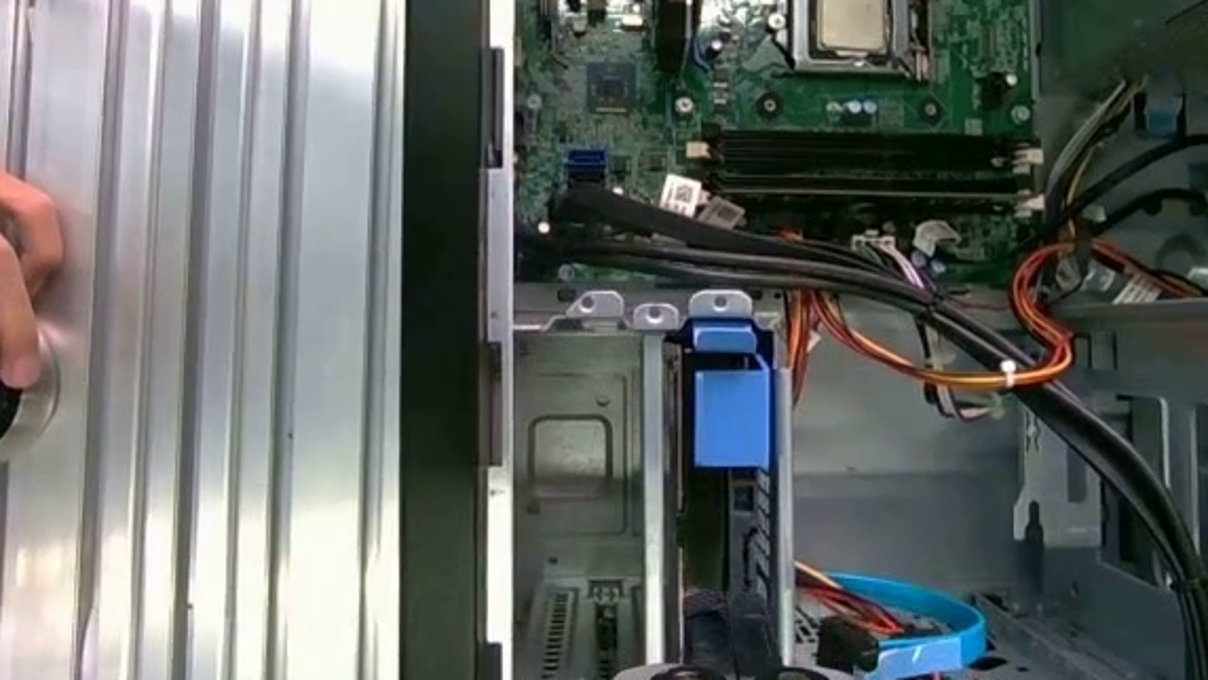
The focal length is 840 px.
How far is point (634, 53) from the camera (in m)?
0.373
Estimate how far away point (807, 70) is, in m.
0.375
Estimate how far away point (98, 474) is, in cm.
36.2
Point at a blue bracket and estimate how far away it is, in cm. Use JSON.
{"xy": [733, 400], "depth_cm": 22.8}
